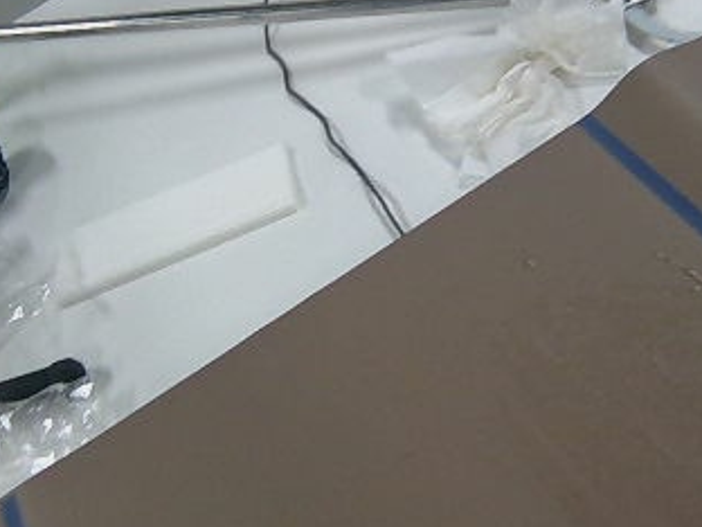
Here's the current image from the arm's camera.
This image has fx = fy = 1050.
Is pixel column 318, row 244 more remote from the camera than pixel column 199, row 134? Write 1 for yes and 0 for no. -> 0
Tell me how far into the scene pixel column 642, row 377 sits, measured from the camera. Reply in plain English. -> The camera sees pixel column 642, row 377 at a depth of 49.8 centimetres.
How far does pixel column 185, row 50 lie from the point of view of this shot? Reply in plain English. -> Pixel column 185, row 50 is at a depth of 100.2 centimetres.
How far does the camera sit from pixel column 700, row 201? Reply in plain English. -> Seen from the camera, pixel column 700, row 201 lies at a depth of 54.3 centimetres.
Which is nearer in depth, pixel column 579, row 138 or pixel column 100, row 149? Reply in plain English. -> Of pixel column 579, row 138 and pixel column 100, row 149, the lower depth value goes to pixel column 579, row 138.
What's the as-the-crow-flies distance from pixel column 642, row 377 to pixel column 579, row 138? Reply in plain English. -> Pixel column 579, row 138 lies at a distance from pixel column 642, row 377 of about 16.4 centimetres.
